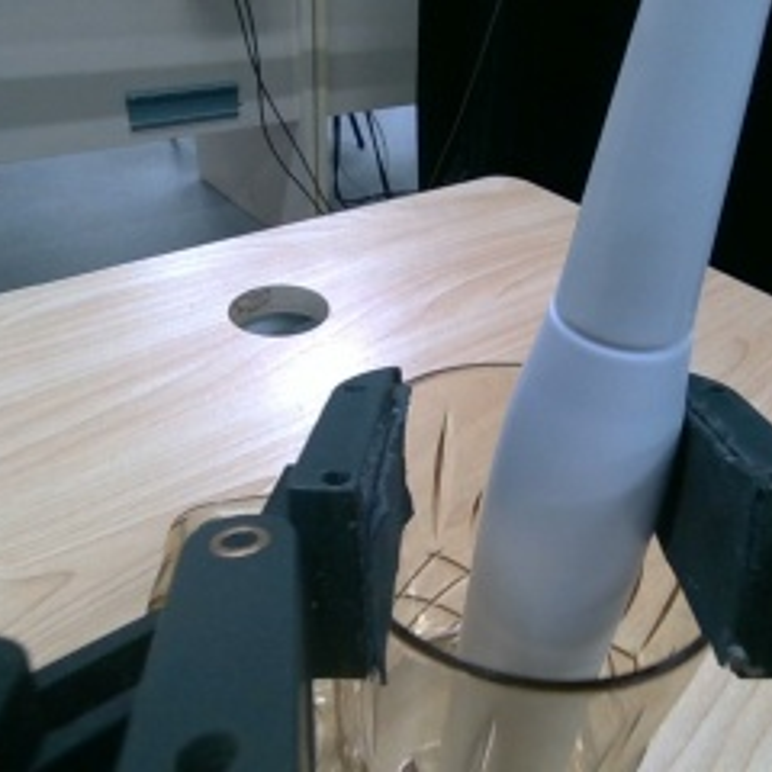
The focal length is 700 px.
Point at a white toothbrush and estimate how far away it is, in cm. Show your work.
Pixel: (609, 400)
Edge pixels: (548, 311), (690, 350)
Apparent size = √((690 − 548)² + (350 − 311)²) = 147 px
True size ≈ 1.7 cm
Depth = focal length × true size / apparent size = 700 × 1.7 / 147 = 8.1 cm
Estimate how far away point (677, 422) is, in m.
0.09
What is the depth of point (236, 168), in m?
1.67
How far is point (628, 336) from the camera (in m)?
0.08
